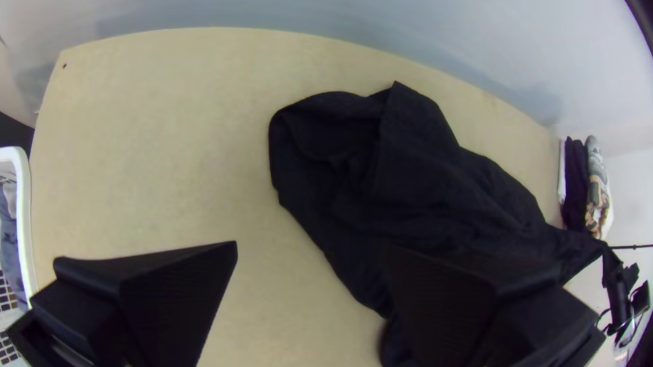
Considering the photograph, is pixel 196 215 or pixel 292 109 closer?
pixel 196 215

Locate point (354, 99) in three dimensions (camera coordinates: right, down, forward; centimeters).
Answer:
(2.6, -7.6, 21.3)

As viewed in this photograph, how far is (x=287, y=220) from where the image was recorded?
0.629ft

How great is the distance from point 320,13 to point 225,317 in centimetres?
40.7

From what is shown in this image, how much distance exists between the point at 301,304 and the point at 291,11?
1.254 ft

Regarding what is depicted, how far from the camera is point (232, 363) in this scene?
16.1cm

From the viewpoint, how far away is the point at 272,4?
0.938ft

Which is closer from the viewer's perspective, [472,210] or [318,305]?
[318,305]

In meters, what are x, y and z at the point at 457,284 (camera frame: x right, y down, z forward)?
(0.037, 0.028, 0.057)

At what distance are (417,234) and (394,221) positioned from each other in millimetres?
28

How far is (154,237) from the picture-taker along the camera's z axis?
0.156 m

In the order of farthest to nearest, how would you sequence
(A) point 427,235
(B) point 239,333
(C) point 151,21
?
1. (C) point 151,21
2. (A) point 427,235
3. (B) point 239,333

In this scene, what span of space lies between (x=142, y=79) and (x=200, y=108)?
72mm

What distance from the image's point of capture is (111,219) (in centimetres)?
14.4

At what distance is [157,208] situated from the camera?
16.0 centimetres

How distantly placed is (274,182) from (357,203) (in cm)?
7.1

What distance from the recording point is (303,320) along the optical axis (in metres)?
0.185

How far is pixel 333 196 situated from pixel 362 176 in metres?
0.031

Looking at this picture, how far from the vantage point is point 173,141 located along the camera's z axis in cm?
16.9

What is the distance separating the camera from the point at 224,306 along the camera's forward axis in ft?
0.549

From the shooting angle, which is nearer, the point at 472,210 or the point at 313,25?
the point at 472,210

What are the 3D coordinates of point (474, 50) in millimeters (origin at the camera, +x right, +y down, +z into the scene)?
(295, -258, 366)

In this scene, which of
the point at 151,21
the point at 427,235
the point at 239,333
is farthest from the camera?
the point at 151,21
